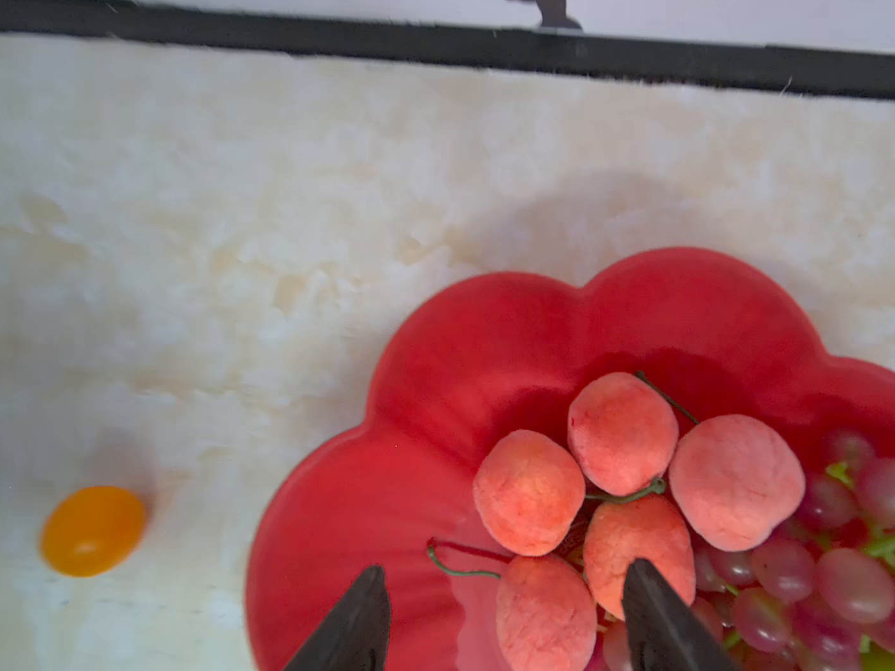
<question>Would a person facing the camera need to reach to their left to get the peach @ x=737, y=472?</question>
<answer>yes</answer>
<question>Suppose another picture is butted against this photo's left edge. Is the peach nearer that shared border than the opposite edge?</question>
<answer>no</answer>
